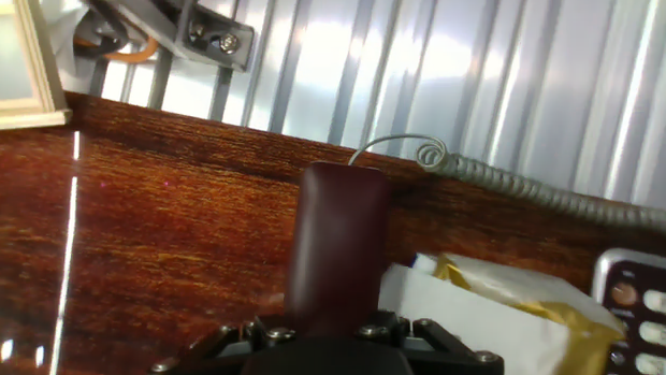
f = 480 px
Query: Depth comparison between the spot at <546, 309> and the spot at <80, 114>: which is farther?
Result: The spot at <80, 114>
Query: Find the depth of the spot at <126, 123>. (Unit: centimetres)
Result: 31.4 cm
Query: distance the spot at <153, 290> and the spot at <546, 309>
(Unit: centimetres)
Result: 23.5 cm
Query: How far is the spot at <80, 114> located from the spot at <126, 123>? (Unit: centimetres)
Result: 2.9 cm
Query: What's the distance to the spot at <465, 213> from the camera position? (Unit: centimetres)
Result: 31.6 cm
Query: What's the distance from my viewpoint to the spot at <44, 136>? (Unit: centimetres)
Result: 31.4 cm
